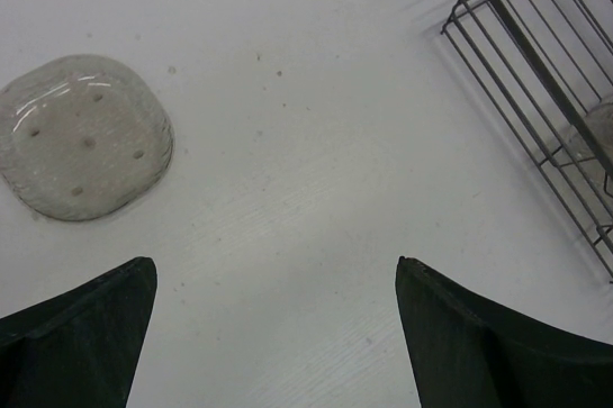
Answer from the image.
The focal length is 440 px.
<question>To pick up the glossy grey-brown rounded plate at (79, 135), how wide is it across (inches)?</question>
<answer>Somewhere near 5.8in.</answer>
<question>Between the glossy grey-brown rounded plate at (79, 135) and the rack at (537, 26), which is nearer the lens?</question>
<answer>Closer: the glossy grey-brown rounded plate</answer>
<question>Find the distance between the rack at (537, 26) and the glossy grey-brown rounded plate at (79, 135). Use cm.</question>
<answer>I'd say 54.9cm.</answer>
